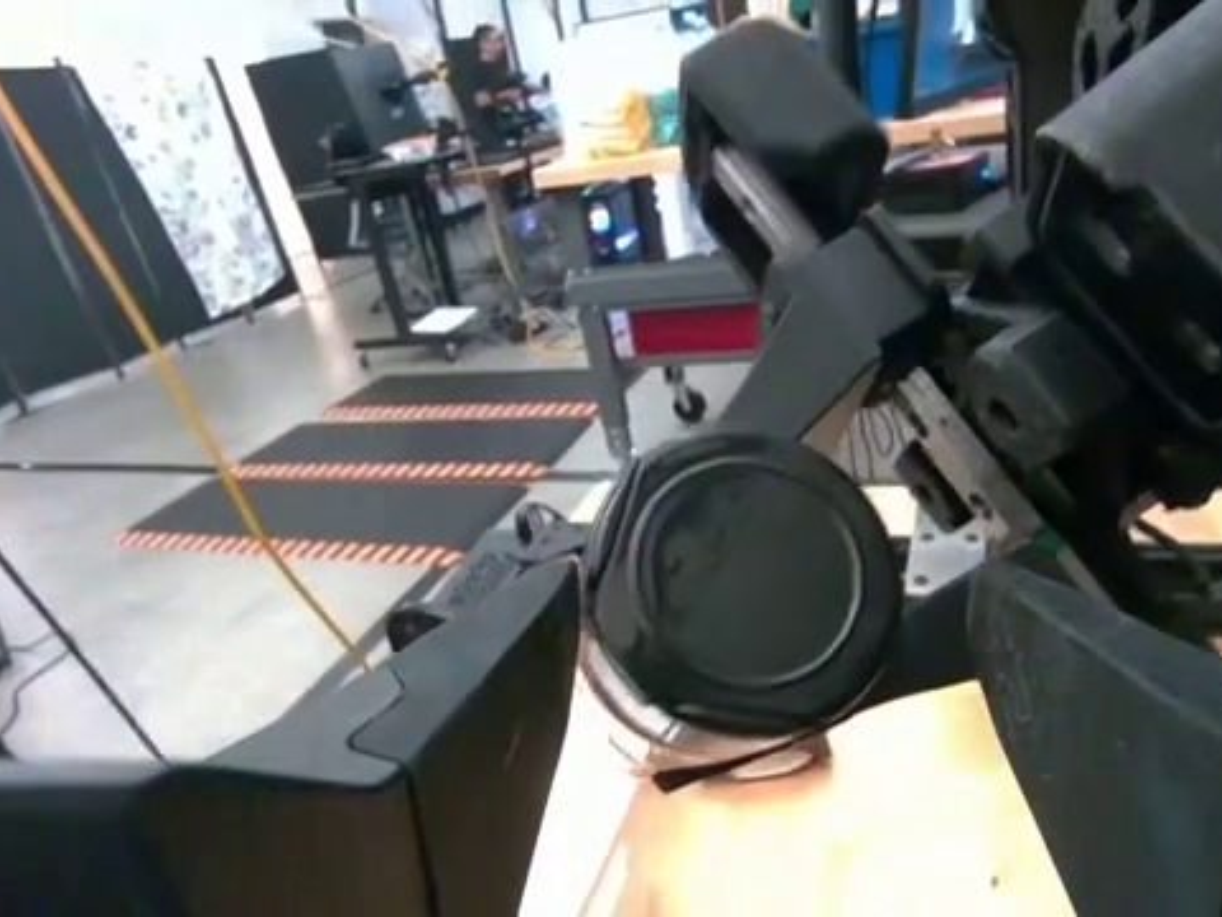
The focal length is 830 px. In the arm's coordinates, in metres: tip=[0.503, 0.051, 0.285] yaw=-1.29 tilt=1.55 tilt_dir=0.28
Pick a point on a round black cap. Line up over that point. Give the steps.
Round black cap: at (737, 584)
Where the gripper would land: (772, 610)
Gap right in the picture ≈ -0.004 m
Gap up in the picture ≈ -0.003 m
Picture right, in the arm's axes = (cos(yaw), sin(yaw)) = (cos(-1.29), sin(-1.29)) = (0.277, -0.961)
Picture up, in the arm's axes = (-sin(yaw), cos(yaw)) = (0.961, 0.277)
Move = gap right · picture right + gap up · picture up = -0.004 · (0.277, -0.961) + (-0.003) · (0.961, 0.277) = (-0.004, 0.003) m
New position = tip + move = (0.503, 0.051) + (-0.004, 0.003) = (0.499, 0.054) m
Distance to move = √((-0.004)² + 0.003²) = 0.005 m
Lined up before moving (within 0.02 m)? 0.005 < 0.02, so yes
